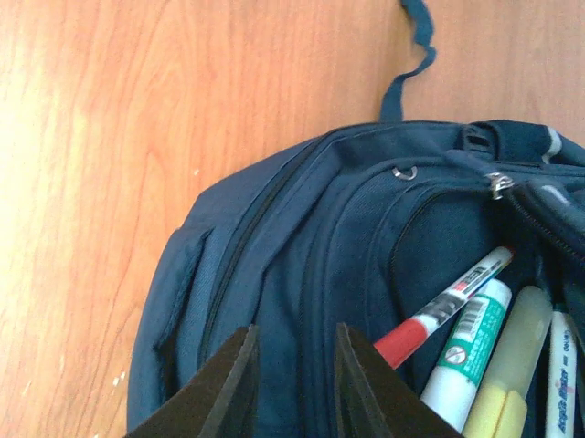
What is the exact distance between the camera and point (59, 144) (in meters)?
0.200

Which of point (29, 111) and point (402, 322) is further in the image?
point (29, 111)

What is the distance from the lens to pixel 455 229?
18.8 cm

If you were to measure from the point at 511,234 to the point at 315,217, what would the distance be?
0.128m

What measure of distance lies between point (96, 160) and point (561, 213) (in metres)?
0.231

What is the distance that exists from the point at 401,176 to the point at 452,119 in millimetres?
196

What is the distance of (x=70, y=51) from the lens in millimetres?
202

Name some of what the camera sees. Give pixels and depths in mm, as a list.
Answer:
- pale yellow highlighter (513, 366): 191 mm
- green-labelled white marker (471, 347): 172 mm
- red-capped marker (439, 316): 161 mm

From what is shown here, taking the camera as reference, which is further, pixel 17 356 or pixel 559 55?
pixel 559 55

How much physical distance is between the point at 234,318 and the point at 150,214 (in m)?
0.100

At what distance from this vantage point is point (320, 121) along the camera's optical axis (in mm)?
272

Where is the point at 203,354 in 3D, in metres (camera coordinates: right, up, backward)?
(-0.041, -0.062, -0.163)

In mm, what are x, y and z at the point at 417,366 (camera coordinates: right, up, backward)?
(59, -70, -169)

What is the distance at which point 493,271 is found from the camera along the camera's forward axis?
194 millimetres

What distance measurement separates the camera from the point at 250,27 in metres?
0.249

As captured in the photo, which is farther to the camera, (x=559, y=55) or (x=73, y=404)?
(x=559, y=55)

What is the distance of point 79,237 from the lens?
0.204 meters

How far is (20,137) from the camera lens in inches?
7.57
